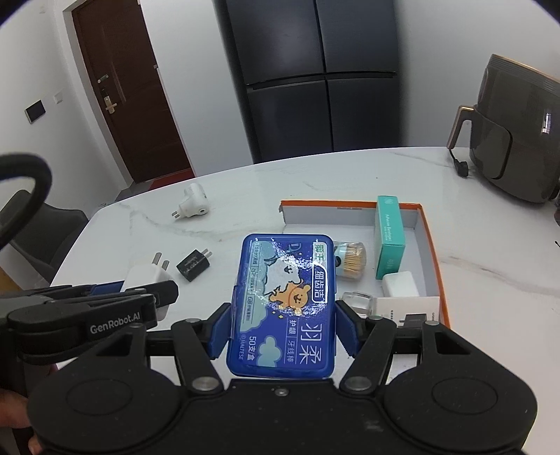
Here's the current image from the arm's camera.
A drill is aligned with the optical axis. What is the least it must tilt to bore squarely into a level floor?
50°
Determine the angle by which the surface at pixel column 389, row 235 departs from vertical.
89°
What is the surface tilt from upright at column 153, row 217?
90°
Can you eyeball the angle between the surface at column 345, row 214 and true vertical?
6°
